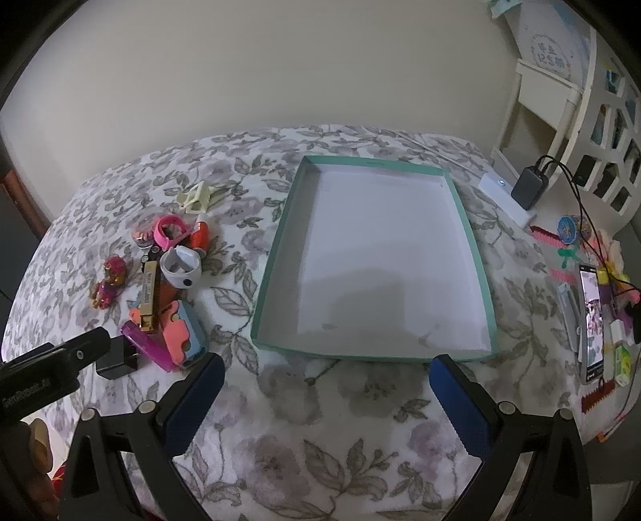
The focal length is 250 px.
In this image, which is closer: the point at [362, 143] or the point at [365, 216]?
the point at [365, 216]
How far is the point at [235, 244] from me, looking through this camera? [millimetres]
Its depth is about 297mm.
Estimate the distance that separates the point at [362, 143] and the point at [235, 244]. [millimetres]
320mm or so.
Which is at less depth: the point at [178, 405] or the point at [311, 112]?
The closer one is the point at [178, 405].
how far is the point at [365, 216] from the point at [311, 112] in real life
[millimetres]
The distance is about 349mm.
Between the point at [178, 405] and the point at [405, 140], what's the distance? [millimetres]
It comes to 550mm.
